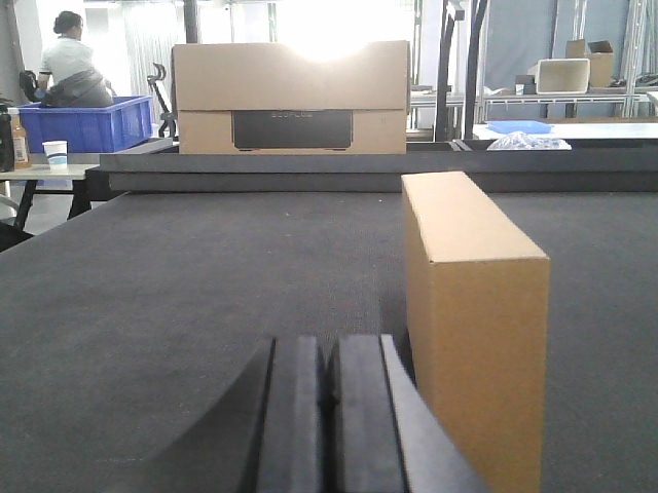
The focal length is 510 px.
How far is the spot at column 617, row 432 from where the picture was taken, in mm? Looks like 339 mm.
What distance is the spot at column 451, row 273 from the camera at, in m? Close to 0.243 m.
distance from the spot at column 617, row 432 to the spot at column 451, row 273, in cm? Just about 20.0 cm.
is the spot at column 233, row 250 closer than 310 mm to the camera no
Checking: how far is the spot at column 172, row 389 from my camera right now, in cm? About 39.7 cm from the camera.
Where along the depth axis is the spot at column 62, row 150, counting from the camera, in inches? The spot at column 62, row 150 sits about 60.3 in away.
